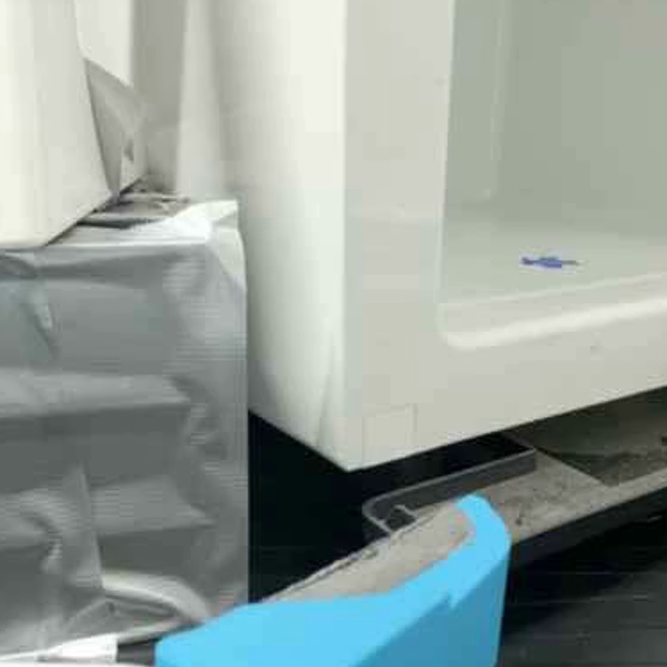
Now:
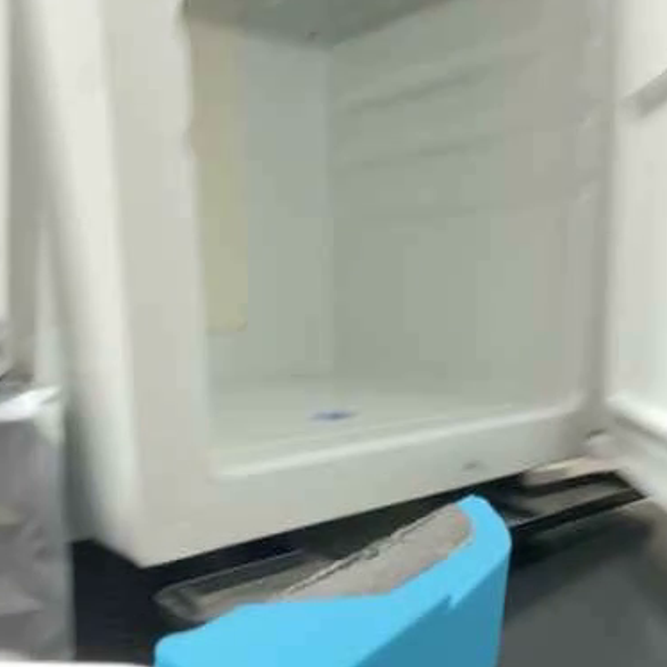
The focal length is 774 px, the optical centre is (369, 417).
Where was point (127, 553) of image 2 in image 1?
[322, 452]
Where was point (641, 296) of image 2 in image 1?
out of view
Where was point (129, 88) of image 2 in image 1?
out of view
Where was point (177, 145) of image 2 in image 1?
out of view
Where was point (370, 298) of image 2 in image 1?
[561, 110]
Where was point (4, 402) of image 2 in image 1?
[157, 218]
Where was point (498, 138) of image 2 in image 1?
out of view
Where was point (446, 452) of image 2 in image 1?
out of view
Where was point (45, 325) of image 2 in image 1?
[193, 111]
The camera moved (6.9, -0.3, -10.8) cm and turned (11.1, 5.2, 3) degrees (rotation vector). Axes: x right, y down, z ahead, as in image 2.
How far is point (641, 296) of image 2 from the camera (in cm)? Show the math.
Match in image 1: out of view, so can't triangulate
Depth by eye ~ 44.1 cm
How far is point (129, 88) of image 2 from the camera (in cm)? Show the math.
Match in image 1: out of view, so can't triangulate
Depth by eye ~ 29.9 cm
